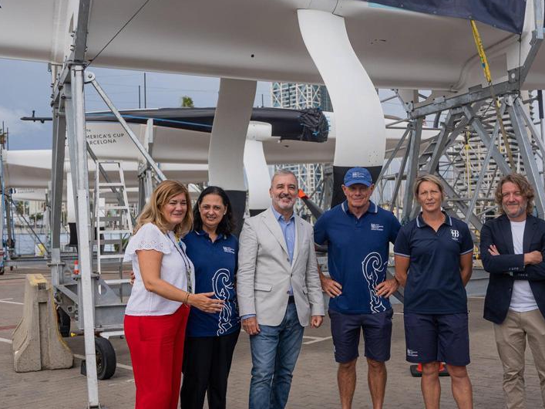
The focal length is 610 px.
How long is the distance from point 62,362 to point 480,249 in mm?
4866

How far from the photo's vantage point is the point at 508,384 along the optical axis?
161 inches

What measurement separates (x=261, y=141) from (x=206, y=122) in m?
1.82

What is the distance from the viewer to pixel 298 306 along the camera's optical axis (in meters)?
4.03

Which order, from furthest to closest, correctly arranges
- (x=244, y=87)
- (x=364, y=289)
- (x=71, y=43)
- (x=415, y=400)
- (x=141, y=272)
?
1. (x=244, y=87)
2. (x=71, y=43)
3. (x=415, y=400)
4. (x=364, y=289)
5. (x=141, y=272)

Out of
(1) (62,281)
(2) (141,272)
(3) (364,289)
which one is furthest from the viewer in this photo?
(1) (62,281)

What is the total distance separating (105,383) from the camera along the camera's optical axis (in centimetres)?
616

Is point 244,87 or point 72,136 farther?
point 244,87

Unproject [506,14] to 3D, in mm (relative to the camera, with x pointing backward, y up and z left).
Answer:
(-8173, 2543, -3126)

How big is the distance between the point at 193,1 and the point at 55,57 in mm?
1991

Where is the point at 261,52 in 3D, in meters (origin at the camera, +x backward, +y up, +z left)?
(-8.82, 2.18, 0.16)

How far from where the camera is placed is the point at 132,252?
3.57 m

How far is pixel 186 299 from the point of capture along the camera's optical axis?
3.50 m

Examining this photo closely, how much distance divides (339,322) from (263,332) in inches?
23.1

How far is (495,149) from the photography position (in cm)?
928

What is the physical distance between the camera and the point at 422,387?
4.12 metres

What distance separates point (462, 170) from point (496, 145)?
25.0 feet

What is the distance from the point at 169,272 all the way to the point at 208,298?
0.91ft

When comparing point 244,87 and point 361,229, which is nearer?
point 361,229

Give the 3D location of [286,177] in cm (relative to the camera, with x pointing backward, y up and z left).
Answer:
(-412, 18, -9)

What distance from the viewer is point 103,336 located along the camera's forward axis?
635 centimetres

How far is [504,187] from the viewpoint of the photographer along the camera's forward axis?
13.7 ft
